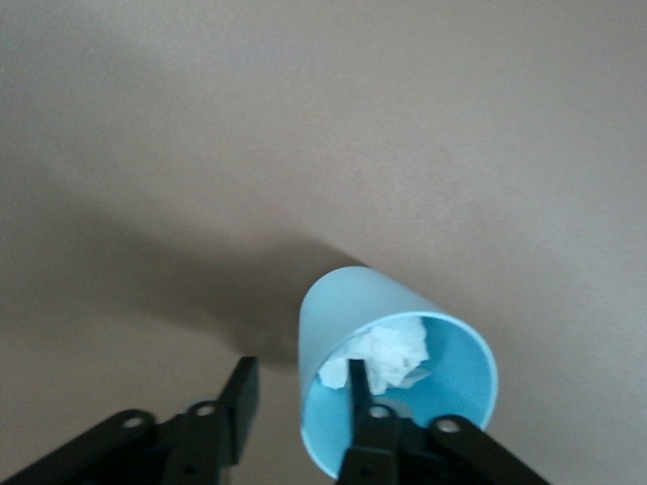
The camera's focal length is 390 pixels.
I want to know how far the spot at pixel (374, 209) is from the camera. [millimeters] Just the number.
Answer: 203
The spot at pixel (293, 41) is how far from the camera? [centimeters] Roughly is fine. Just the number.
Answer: 18
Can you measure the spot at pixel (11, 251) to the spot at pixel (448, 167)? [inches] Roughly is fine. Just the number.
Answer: 8
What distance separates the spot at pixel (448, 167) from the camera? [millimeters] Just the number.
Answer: 204
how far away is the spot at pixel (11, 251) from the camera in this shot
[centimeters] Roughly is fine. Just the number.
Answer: 18
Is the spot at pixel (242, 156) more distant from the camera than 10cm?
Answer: Yes
